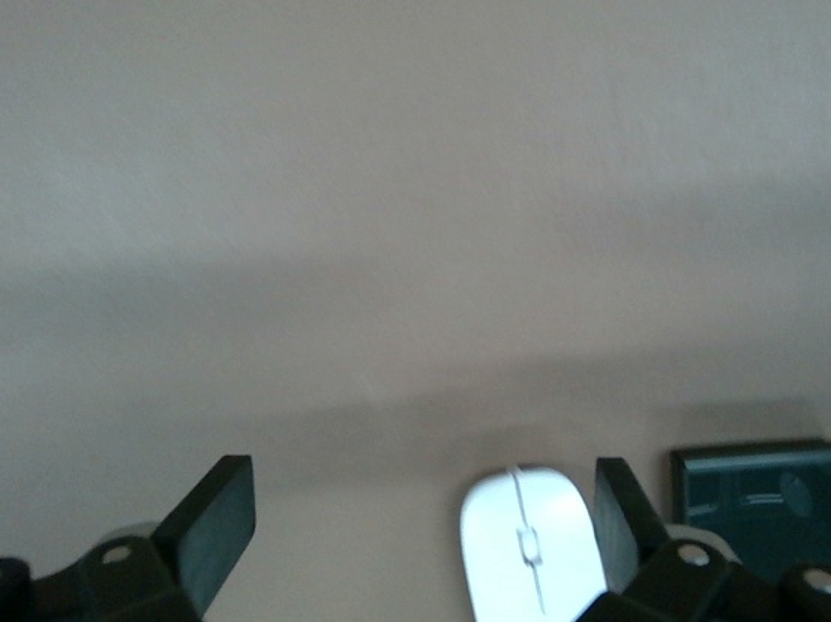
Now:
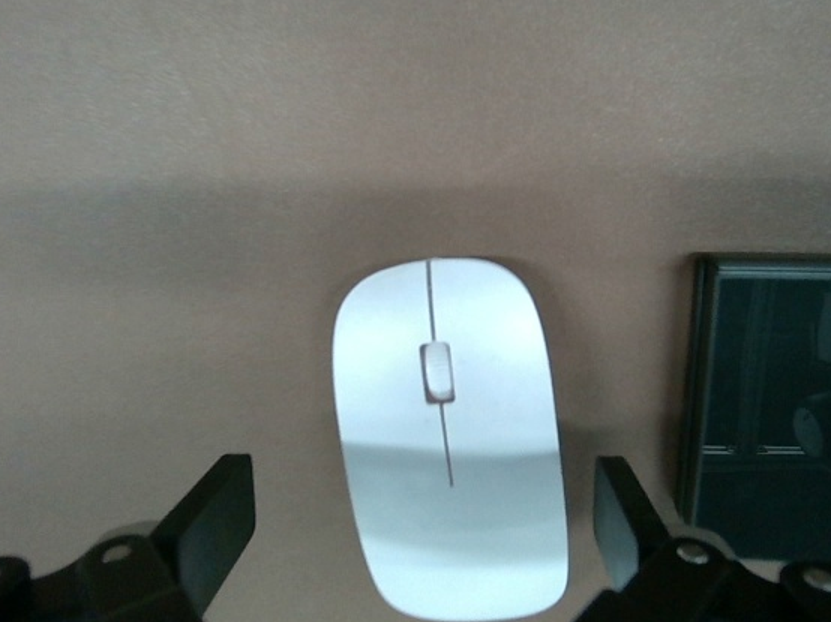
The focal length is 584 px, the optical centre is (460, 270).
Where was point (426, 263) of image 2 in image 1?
[514, 476]
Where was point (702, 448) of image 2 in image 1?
hidden
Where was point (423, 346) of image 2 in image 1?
[519, 531]
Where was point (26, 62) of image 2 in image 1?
[250, 367]
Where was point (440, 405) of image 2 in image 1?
[532, 565]
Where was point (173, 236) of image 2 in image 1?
[345, 465]
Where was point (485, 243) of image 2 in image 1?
[544, 454]
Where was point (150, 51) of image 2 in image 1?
[330, 356]
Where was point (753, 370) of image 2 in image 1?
[712, 522]
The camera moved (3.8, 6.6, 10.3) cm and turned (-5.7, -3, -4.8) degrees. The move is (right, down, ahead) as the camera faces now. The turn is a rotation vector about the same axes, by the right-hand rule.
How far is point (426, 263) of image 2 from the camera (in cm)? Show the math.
Match in image 1: (514, 476)
Lens distortion: small
With the camera's turn undone = (514, 476) rotated by (5.7, 3, 4.8) degrees = (528, 419)
Disparity in y = 419 − 263 = 156 px
Pixels from centre = 419 − 270 = 149 px
Depth = (focal length × move down − pixels from centre × move ahead) ÷ disparity = (584 × 6.6 − 149 × 10.3) ÷ 156 = (3854.4 − 1534.7) ÷ 156 = 2319.7 ÷ 156 = 14.9 cm
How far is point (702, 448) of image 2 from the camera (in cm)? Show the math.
Match in image 1: hidden, so can't triangulate
Estimated depth ≈ 15.1 cm
